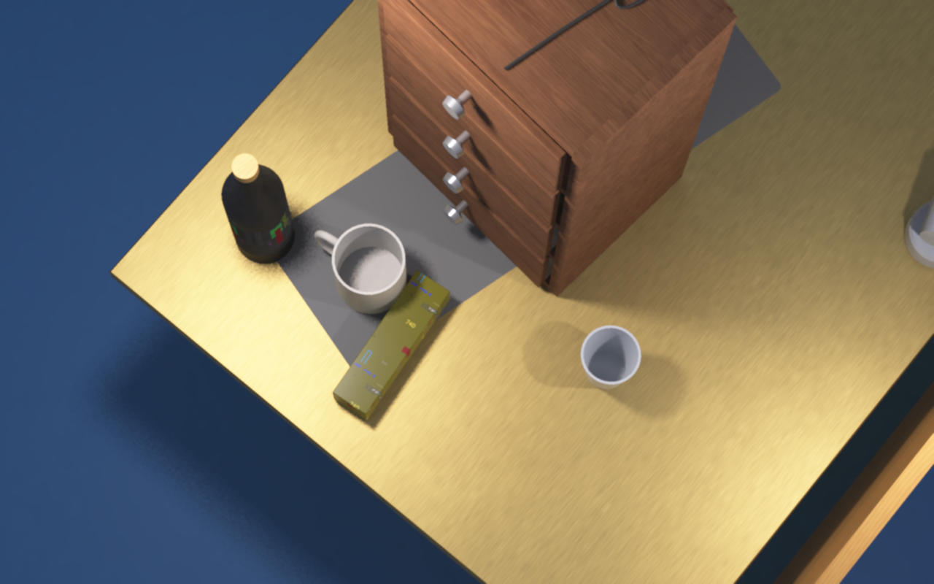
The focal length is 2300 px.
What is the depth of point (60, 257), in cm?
354.4
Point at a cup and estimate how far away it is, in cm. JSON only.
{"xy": [610, 356], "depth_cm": 288.5}
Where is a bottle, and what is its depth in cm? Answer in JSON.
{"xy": [257, 211], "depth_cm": 271.5}
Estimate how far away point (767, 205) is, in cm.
293.8
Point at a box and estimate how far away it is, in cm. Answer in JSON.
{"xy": [391, 344], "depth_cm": 284.9}
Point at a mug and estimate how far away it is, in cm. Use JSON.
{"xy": [366, 266], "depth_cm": 291.0}
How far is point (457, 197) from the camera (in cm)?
287.0
